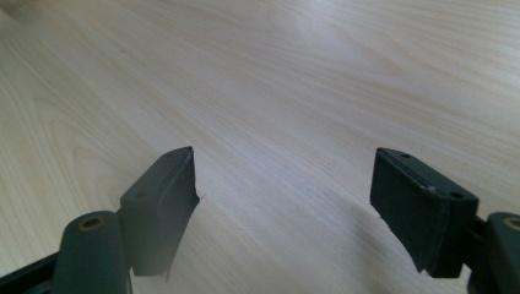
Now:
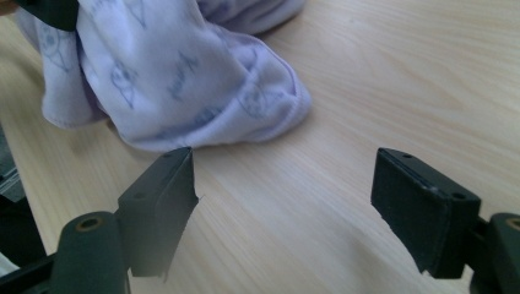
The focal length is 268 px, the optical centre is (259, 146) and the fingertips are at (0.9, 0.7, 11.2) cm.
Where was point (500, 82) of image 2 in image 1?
[437, 47]
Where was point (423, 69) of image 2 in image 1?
[367, 37]
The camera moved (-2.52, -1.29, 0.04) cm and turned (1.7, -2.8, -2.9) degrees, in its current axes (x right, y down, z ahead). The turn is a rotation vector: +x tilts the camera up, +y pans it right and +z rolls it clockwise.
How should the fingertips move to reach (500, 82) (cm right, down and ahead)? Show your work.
Same point in image 1: (437, 47)
Lens distortion: small
With the camera's turn undone = (437, 47) rotated by (-1.7, 2.8, 2.9) degrees = (459, 62)
Shift in x = 459 − 500 = -41 px
Pixels from centre = 459 − 259 = 200 px
Depth = (focal length × move right − pixels from centre × move ahead) / shift = (268 × (-2.52) − 200 × 0.04) / (-41) = (-675.36 − 8) / (-41) = -683.36 / (-41) = 16.7 cm
Right of the camera ≈ 15.2 cm
Down from the camera ≈ -4.0 cm
Offset = (right, down, depth) − fingertips = (15.2, -4.0, 16.7) − (0.9, 0.7, 11.2) = (14.3, -4.7, 5.5) cm
Between the fingers? no
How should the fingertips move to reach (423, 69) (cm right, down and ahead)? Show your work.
Same point in image 1: (367, 37)
Lens distortion: small
With the camera's turn undone = (367, 37) rotated by (-1.7, 2.8, 2.9) degrees = (386, 50)
Shift in x = 386 − 423 = -37 px
Pixels from centre = 386 − 259 = 127 px
Depth = (focal length × move right − pixels from centre × move ahead) / shift = (268 × (-2.52) − 127 × 0.04) / (-37) = (-675.36 − 5.08) / (-37) = -680.44 / (-37) = 18.4 cm
Right of the camera ≈ 11.4 cm
Down from the camera ≈ -5.4 cm
Offset = (right, down, depth) − fingertips = (11.4, -5.4, 18.4) − (0.9, 0.7, 11.2) = (10.5, -6.1, 7.2) cm
Between the fingers? no
